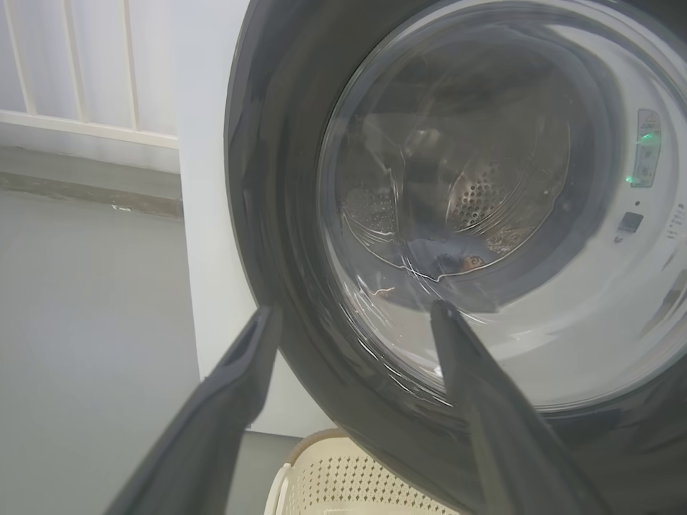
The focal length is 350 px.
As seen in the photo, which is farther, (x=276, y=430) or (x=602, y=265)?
(x=276, y=430)

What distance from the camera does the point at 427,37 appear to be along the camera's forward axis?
316mm

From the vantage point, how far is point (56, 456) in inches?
20.30

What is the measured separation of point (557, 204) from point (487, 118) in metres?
0.132

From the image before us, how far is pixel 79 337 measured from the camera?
2.408ft

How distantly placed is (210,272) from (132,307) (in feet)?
1.746

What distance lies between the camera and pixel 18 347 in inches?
27.05

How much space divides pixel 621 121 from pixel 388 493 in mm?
564

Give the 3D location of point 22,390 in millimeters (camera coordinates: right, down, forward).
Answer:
(-560, 231, 608)

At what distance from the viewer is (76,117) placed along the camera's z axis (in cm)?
122.8

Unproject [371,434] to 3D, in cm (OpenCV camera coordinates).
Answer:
(2.9, 18.2, 34.8)

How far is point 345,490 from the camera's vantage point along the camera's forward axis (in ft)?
1.628

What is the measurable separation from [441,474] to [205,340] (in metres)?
0.341

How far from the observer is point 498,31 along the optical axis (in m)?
0.314

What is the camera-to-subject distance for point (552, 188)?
1.266 ft

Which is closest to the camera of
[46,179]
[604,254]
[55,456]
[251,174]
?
[251,174]

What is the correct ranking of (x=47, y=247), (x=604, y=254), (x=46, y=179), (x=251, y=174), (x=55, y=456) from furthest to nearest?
(x=46, y=179), (x=47, y=247), (x=55, y=456), (x=604, y=254), (x=251, y=174)

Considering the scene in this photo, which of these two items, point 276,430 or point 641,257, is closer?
point 641,257

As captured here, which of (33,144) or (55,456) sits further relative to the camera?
(33,144)

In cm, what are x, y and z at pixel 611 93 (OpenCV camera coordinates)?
(26.4, -16.3, 32.6)

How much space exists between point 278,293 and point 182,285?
638 millimetres

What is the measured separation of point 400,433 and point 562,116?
1.201ft

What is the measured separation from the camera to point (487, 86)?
0.346m
